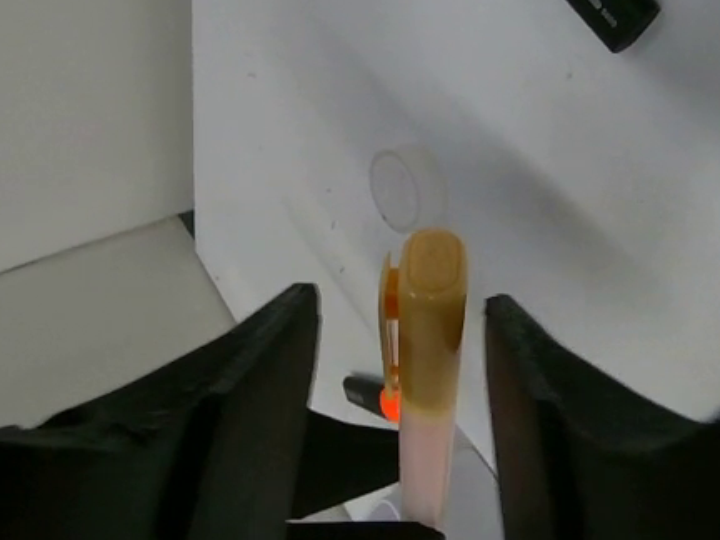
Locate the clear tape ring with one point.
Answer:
(404, 184)

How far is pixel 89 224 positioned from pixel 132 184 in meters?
0.07

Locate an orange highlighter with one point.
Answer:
(375, 399)

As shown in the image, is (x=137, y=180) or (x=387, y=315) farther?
(x=137, y=180)

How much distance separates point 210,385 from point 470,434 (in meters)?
0.37

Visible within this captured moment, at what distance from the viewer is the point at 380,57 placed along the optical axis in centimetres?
37.7

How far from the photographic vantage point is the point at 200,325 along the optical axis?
0.82m

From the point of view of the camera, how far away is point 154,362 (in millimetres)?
777

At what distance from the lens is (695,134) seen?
0.23m

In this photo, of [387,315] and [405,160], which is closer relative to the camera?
[387,315]

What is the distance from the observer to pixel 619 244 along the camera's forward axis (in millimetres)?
273

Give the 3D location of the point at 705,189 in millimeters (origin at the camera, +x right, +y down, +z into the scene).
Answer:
(128, -30, 229)

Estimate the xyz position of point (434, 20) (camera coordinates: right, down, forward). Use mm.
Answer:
(38, -128, 327)

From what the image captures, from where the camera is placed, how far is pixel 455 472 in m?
0.42

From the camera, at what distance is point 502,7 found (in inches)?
11.17

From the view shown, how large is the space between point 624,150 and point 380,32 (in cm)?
17.3

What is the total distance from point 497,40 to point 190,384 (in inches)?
9.87

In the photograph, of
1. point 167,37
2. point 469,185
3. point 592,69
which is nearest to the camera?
point 592,69

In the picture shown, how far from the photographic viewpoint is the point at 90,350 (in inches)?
30.30
